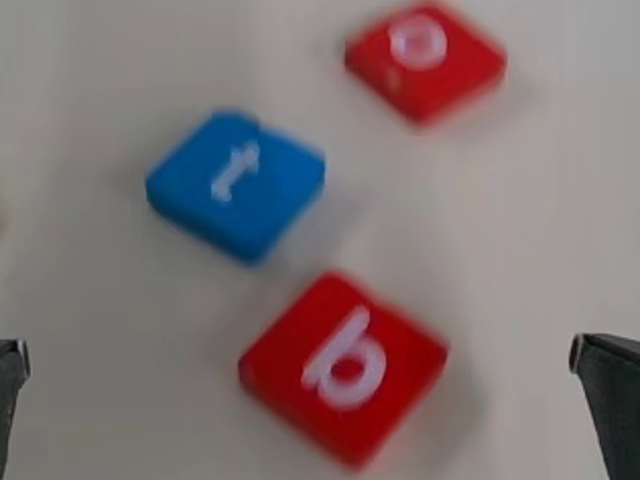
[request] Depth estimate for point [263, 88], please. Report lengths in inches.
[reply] It's 8.2 in away.
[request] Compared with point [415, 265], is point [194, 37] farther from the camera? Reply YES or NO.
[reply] YES
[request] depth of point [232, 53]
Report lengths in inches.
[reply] Depth: 8.5 in.
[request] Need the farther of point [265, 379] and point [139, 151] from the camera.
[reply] I think point [139, 151].
